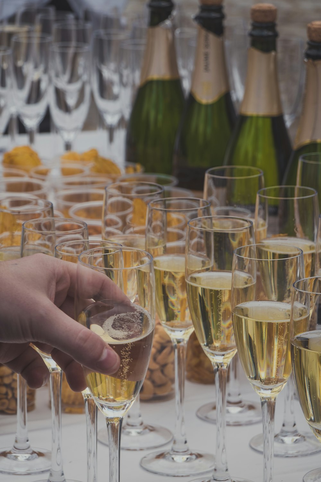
Can you estimate how long the glass stem at 179,398 is? Tell me briefly.
Probably 9.9 centimeters.
How long is the champagne flute at 175,321? Tell me briefly.
Estimated 23.7 centimeters.
How far is the champagne flute at 175,321 from me, looking through this camera? Answer in a sentence.
The camera is 97.2 centimeters from the champagne flute at 175,321.
